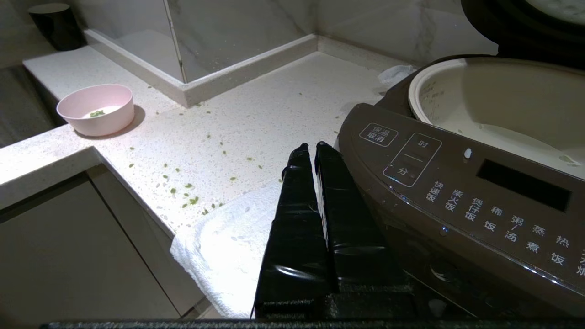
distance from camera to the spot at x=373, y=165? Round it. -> 18 cm
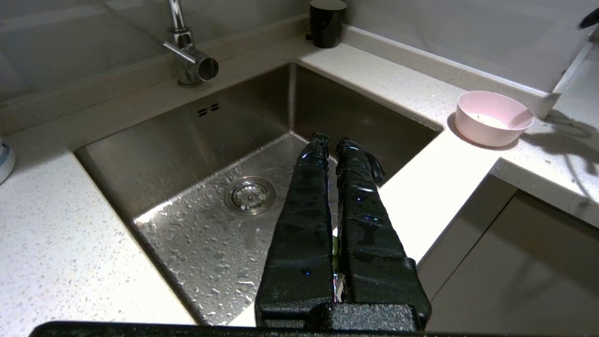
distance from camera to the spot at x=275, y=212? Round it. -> 67 cm
